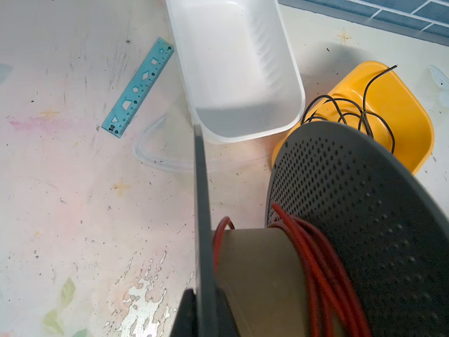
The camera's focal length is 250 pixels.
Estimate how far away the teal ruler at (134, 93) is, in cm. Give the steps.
Actual span ~ 15.8 cm
Edges: (110, 132), (167, 42)
Span in pixels = sqrt((167 - 110)**2 + (132 - 42)**2) = 107 px
Distance from the camera = focal length * actual span / span in pixels = 250 * 15.8 / 107 = 36.9 cm
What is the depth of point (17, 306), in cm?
30.2
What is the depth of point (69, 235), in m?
0.326
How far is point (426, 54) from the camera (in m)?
0.502
